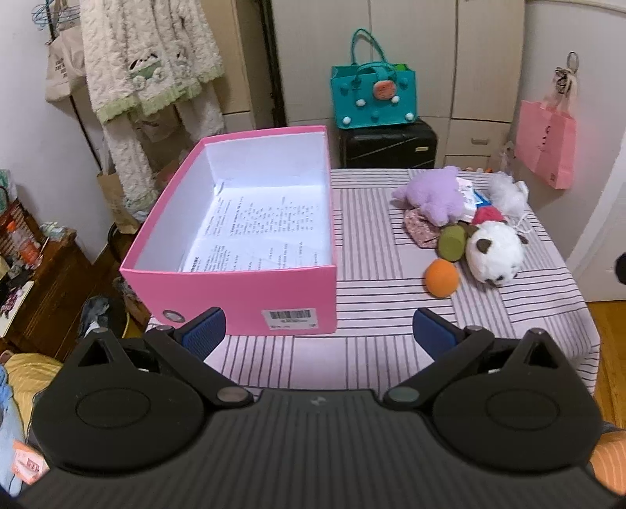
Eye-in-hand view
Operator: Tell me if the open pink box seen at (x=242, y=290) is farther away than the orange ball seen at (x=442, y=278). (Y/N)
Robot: N
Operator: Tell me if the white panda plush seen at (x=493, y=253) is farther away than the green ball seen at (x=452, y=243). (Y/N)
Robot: N
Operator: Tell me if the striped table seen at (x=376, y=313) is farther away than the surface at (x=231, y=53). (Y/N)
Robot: N
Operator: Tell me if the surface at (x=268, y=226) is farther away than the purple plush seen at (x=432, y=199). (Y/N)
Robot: Y
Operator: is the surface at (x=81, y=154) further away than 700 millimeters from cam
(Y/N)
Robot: Y
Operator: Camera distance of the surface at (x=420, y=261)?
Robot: About 360 millimeters from the camera.
